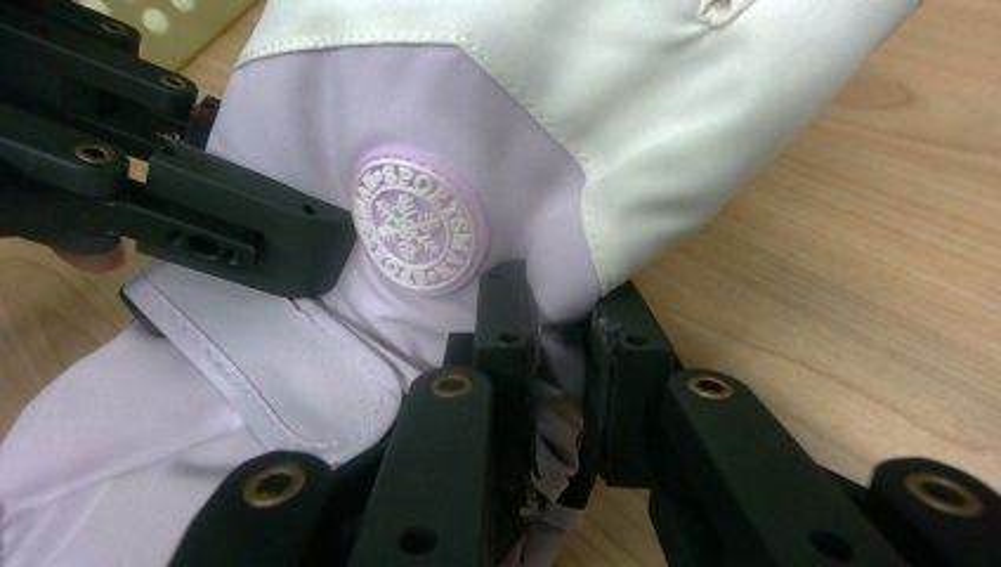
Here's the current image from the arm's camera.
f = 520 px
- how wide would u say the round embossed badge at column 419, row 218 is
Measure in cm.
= 2.5
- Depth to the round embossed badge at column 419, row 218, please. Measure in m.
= 0.084
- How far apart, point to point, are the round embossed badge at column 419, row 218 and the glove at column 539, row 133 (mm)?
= 24
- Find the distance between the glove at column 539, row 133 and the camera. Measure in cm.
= 7.7
